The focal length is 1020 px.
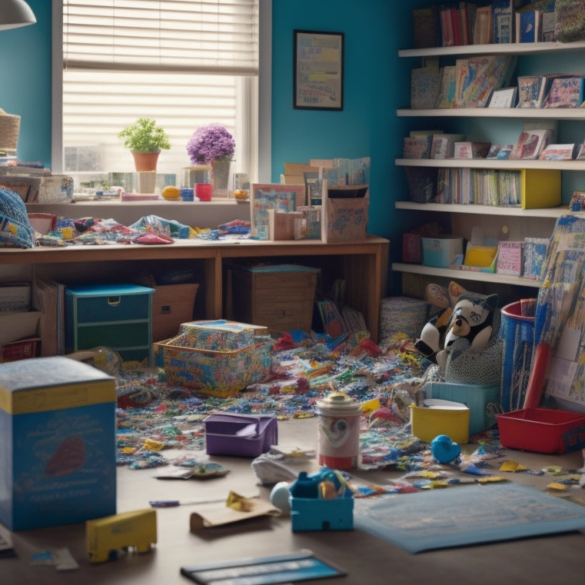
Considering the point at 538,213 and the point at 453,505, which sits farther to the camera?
the point at 538,213

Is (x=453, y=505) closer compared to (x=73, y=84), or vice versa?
(x=453, y=505)

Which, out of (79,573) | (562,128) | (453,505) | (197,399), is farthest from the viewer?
(562,128)

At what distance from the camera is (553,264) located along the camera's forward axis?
455 cm

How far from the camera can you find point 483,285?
623cm

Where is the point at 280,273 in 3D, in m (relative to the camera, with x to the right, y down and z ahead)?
(-0.07, -0.11, 5.82)

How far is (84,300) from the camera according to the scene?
205 inches

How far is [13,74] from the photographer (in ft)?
18.4

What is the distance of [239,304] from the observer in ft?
19.6

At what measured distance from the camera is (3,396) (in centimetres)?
310

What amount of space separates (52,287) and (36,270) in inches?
12.8

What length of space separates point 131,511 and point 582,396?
215cm

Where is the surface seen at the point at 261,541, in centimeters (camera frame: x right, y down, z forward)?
(-9, 75, 307)

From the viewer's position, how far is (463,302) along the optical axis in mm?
5016

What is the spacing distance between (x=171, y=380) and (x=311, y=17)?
2.56m

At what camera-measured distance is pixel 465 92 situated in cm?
607

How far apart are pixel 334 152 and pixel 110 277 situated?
5.32 feet

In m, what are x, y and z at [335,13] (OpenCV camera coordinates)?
(0.27, -1.72, 6.32)

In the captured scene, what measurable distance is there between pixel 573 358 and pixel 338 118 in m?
2.63

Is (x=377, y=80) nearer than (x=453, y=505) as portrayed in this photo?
No

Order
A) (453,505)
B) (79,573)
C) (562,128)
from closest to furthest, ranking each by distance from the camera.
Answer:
1. (79,573)
2. (453,505)
3. (562,128)

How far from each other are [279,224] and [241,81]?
1.09 meters

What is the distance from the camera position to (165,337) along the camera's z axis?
5.66 m
